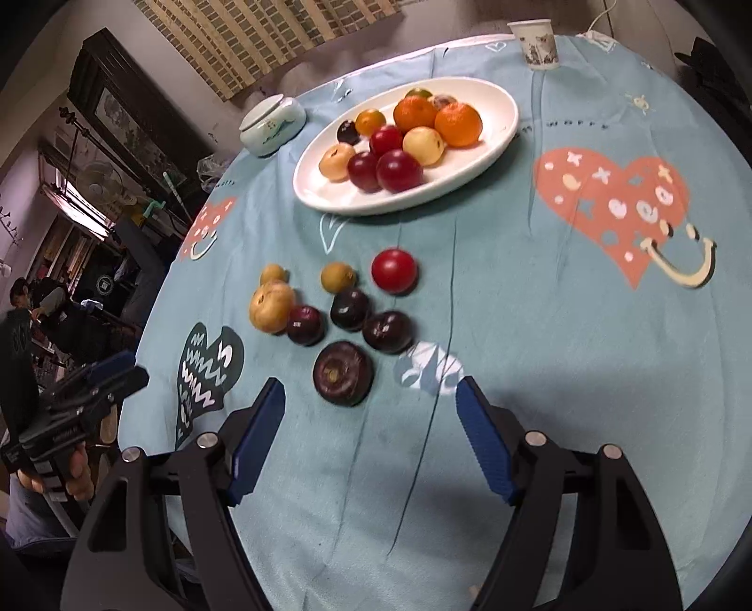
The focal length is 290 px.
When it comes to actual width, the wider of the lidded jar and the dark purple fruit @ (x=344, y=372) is the lidded jar.
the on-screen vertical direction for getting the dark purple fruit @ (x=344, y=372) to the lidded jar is up
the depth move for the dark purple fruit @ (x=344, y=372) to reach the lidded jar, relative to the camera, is farther
